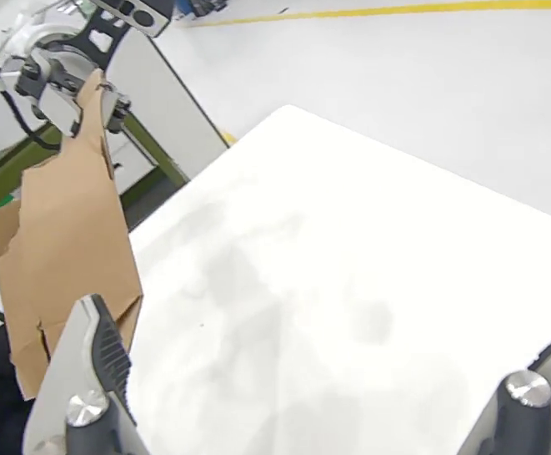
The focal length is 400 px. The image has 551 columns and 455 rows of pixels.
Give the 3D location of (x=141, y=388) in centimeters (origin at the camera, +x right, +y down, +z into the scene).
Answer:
(-15.7, 18.6, 46.8)

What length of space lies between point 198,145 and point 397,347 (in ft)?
4.26

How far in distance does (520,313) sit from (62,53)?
1.443 ft

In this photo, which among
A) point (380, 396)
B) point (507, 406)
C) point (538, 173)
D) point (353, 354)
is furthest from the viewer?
point (538, 173)

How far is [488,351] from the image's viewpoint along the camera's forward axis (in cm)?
26.5

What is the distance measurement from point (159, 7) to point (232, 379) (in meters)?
0.35

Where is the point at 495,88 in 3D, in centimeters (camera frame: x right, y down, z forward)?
(86.1, -55.6, 150.0)

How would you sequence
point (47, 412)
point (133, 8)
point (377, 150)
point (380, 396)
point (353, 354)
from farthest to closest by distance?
point (377, 150)
point (133, 8)
point (353, 354)
point (380, 396)
point (47, 412)

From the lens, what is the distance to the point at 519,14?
1786 mm

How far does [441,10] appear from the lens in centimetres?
224.8

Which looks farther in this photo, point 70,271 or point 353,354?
point 353,354

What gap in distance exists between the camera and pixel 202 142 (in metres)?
1.49

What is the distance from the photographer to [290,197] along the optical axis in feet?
1.84

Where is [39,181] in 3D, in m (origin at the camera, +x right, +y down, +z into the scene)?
(-0.171, -0.033, 0.313)

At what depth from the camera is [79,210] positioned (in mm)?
280

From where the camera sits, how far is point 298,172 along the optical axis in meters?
0.59

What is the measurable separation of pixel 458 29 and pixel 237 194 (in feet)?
6.32

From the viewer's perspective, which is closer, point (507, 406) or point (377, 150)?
point (507, 406)

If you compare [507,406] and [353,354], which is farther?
[353,354]

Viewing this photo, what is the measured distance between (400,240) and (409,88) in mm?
1673

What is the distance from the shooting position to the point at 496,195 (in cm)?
35.5

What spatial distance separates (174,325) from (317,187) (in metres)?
0.26

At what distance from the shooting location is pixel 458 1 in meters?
2.16
